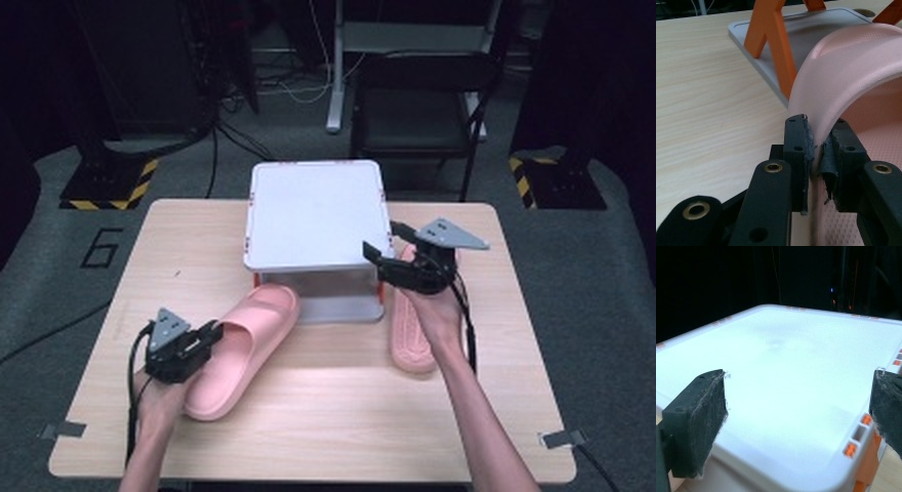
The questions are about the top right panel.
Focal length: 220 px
Point (825, 153) lies at roughly 0.084m from the camera.
The estimated depth of the orange legs at (776, 46) from the camera is 0.210m.
Depth comparison of point (753, 162) and point (841, 93): the farther is point (753, 162).
The Euclidean distance from the orange legs at (776, 46) to point (840, 124) measures 0.139m.
The distance of point (841, 93) from point (767, 157) is about 0.116m.
The depth gap between point (840, 124) and the farther point (748, 145) is 0.104m.
The estimated distance from point (825, 153) to point (748, 145) is 0.123m.
